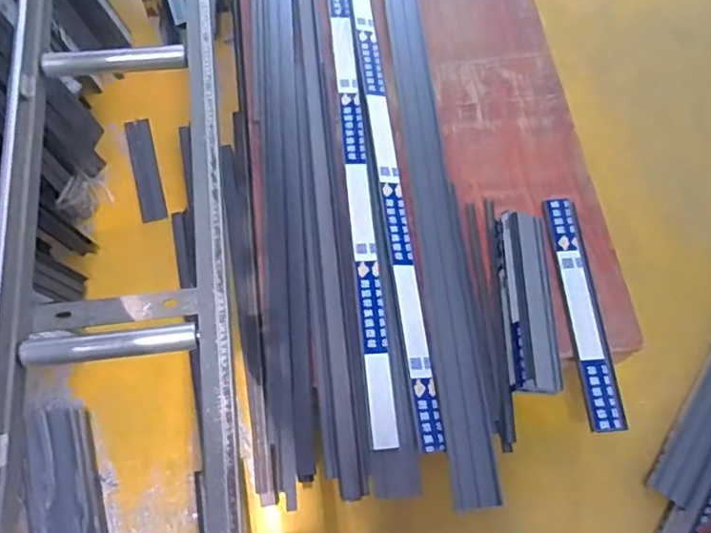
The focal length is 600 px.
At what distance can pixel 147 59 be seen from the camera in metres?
1.022

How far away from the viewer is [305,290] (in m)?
1.460

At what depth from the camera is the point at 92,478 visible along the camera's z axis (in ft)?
4.601

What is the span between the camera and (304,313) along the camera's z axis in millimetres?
1436

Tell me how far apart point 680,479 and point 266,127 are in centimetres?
139.8

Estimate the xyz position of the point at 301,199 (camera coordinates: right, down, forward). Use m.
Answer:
(-0.140, -0.173, 1.562)

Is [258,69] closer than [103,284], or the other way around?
[103,284]

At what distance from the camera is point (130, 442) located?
4.876 ft

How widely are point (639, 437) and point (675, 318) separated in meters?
0.397

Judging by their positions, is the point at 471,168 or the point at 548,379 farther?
the point at 471,168

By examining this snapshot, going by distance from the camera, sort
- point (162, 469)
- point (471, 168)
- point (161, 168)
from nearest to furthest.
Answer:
point (162, 469)
point (471, 168)
point (161, 168)

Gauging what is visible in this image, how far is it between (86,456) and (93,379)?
192mm

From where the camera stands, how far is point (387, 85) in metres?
1.740

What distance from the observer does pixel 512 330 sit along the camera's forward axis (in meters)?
1.399

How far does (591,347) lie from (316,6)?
127.2cm

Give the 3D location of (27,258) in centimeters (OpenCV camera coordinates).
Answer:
(-47.2, -1.0, 86.1)

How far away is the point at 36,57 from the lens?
989 mm

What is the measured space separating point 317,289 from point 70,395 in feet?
2.359

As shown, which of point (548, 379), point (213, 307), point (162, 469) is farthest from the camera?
point (162, 469)

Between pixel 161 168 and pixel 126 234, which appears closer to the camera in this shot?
pixel 126 234

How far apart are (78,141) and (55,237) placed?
11.88 inches

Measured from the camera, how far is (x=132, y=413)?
4.931ft

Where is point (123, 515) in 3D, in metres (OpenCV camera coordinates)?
(-0.555, 0.596, 1.410)
